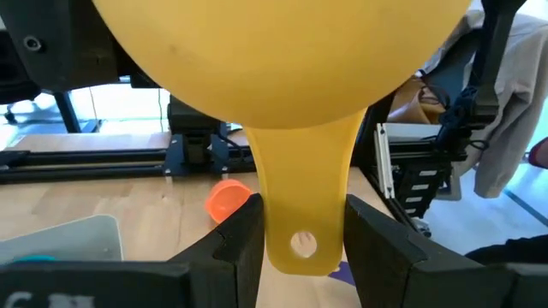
the point at (429,187) depth value ... 27.8 in.
the point at (63,68) ↔ the point at (386,210) distance ... 20.7 in.
less depth (the point at (386,210) vs the point at (48,62)) ... The point at (48,62).
